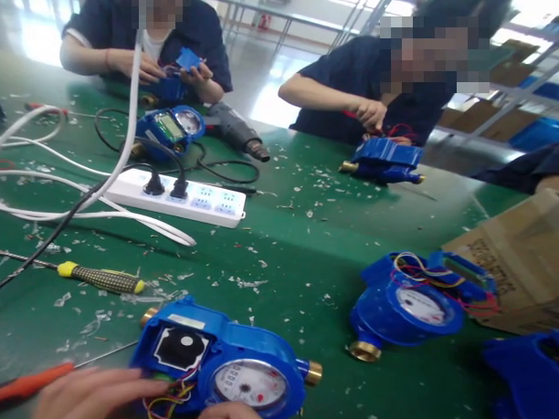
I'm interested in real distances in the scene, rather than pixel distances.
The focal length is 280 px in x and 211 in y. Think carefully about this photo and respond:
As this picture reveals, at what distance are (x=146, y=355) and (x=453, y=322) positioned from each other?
12.75 inches

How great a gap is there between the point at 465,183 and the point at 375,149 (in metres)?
0.467

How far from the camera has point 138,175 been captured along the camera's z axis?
0.479 meters

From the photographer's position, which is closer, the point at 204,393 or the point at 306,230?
the point at 204,393

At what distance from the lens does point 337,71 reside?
963 mm

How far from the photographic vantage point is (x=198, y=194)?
0.488 metres

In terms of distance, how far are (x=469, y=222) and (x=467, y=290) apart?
531 mm

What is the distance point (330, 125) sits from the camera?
118.2cm

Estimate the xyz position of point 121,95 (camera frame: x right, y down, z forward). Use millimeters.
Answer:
(-480, -461, 857)

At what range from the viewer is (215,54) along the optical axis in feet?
3.292

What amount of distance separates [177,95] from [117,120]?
214 millimetres

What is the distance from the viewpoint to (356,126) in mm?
1247

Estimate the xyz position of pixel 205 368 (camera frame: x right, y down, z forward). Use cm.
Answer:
(-5.5, 16.8, 19.4)

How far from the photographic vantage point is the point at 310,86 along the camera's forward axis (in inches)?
35.71

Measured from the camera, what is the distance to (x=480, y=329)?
489 millimetres

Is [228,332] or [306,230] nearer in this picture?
[228,332]

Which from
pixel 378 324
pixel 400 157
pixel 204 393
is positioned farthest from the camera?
pixel 400 157

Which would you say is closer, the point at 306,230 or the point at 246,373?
the point at 246,373

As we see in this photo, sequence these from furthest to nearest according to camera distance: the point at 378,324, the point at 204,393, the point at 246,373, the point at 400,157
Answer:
1. the point at 400,157
2. the point at 378,324
3. the point at 246,373
4. the point at 204,393

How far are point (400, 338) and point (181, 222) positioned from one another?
361mm

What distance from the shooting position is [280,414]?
193 mm

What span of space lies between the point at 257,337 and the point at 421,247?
0.511 metres

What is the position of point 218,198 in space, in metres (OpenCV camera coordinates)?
(-0.107, -0.027, 0.497)
